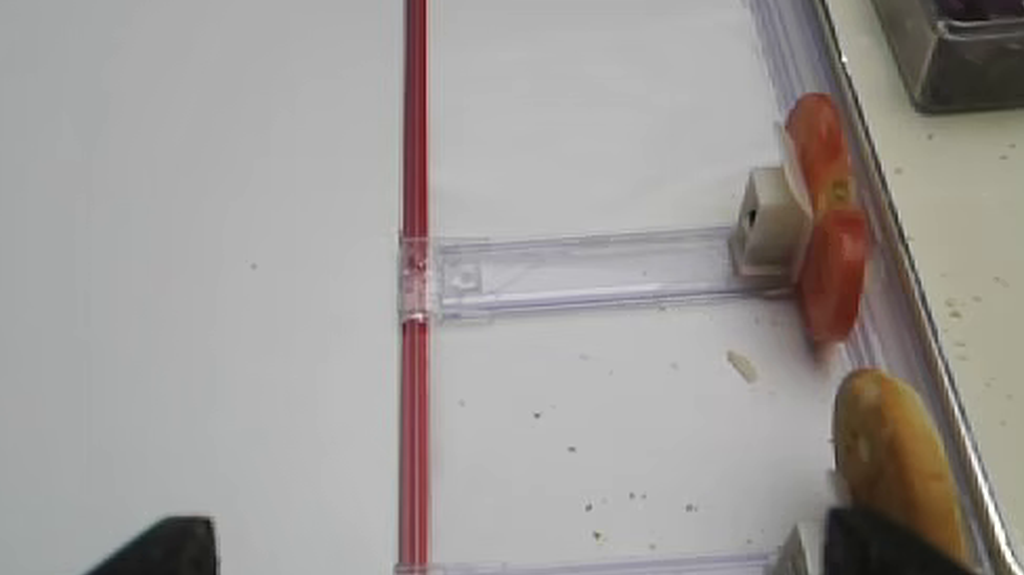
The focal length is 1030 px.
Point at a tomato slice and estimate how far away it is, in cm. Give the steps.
Position in the image: (832, 280)
Opposite edges: (822, 341), (839, 210)
Size in pixels = √((839 - 822)² + (341 - 210)²) = 132 px
Real size ≈ 4.6 cm
Distance = focal length · real size / size in pixels = 1030 · 4.6 / 132 = 35.9 cm
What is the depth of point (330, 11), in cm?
50.1
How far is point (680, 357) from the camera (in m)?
0.38
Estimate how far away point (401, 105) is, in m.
0.46
